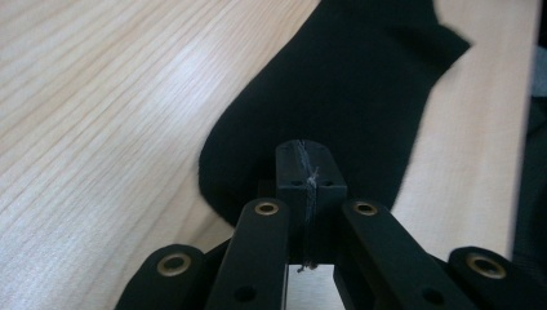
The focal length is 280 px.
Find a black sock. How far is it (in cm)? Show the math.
Pixel: (337, 93)
Edge pixels: (272, 60), (402, 175)
Span in pixels = √((402 - 272)² + (175 - 60)²) = 174 px
Actual span ≈ 8.6 cm
Depth = focal length · actual span / span in pixels = 280 · 8.6 / 174 = 13.8 cm
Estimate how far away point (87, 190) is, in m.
0.102
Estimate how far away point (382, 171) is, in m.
0.133
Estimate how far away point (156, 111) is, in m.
0.120
